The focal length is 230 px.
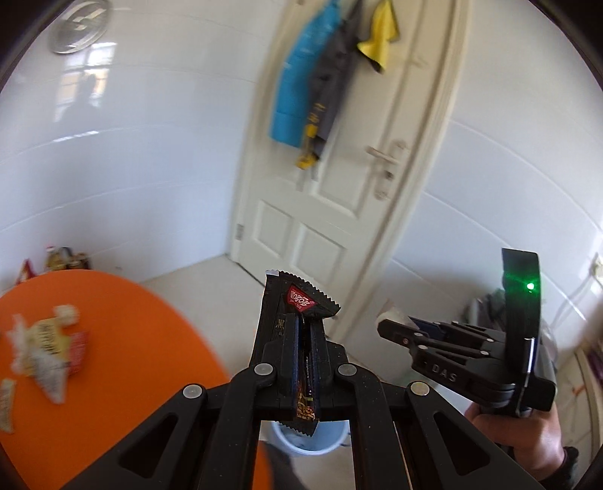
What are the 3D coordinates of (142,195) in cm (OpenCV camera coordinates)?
(-68.8, -25.1, 84.0)

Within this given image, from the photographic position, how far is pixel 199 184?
1057 mm

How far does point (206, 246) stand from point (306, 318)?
130.7 cm

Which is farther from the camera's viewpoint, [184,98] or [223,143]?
[223,143]

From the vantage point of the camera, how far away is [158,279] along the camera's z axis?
1.14 metres

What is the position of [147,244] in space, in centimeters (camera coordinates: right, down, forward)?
(-74.2, -3.7, 97.6)

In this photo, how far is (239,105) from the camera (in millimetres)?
976

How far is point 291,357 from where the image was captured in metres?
0.08

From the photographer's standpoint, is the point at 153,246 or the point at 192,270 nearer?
the point at 153,246

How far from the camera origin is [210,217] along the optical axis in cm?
122.2

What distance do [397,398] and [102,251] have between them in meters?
1.17

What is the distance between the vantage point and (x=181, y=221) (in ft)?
3.54

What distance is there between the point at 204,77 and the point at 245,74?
0.22 metres

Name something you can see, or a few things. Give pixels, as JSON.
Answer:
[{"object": "white door", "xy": [320, 196]}, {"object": "yellow cloth", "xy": [381, 41]}, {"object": "round orange table", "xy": [124, 350]}, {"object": "white bin", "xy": [309, 439]}, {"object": "black snack wrapper", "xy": [297, 301]}]

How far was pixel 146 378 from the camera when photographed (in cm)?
21.2

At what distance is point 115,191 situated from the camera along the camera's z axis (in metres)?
0.72

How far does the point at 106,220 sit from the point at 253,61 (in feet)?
3.31

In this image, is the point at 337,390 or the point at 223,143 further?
the point at 223,143
